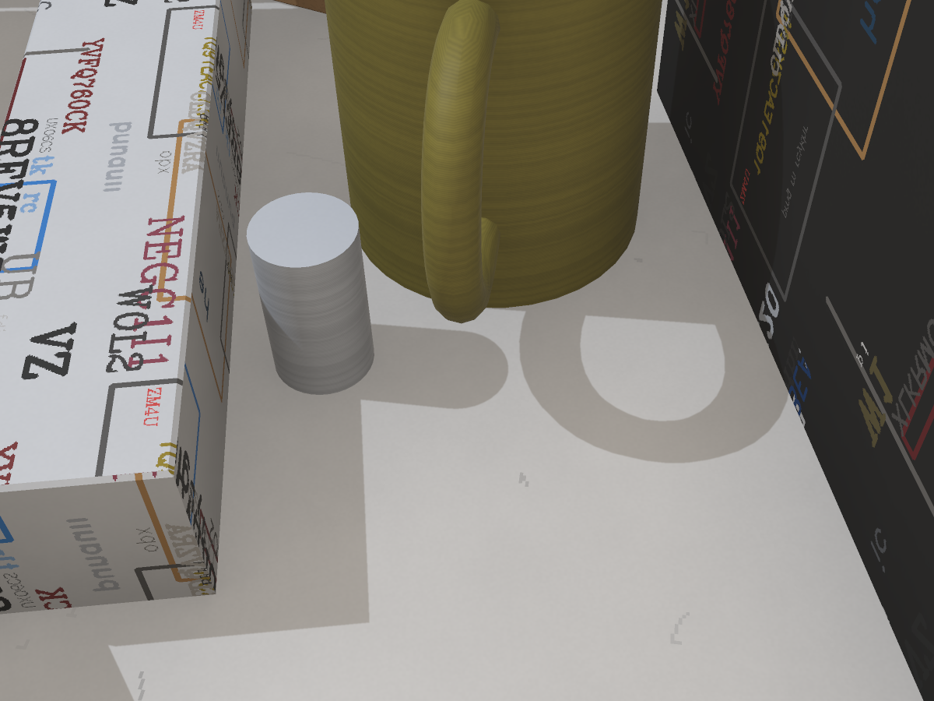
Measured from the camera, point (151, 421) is 7.3 in away.
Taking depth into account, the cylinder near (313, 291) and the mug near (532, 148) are 2.0 in apart.
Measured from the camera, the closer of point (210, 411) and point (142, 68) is point (210, 411).
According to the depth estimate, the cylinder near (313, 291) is 8.4 in from the camera.
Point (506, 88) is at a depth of 8.2 in.
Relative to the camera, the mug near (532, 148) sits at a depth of 8.7 in.
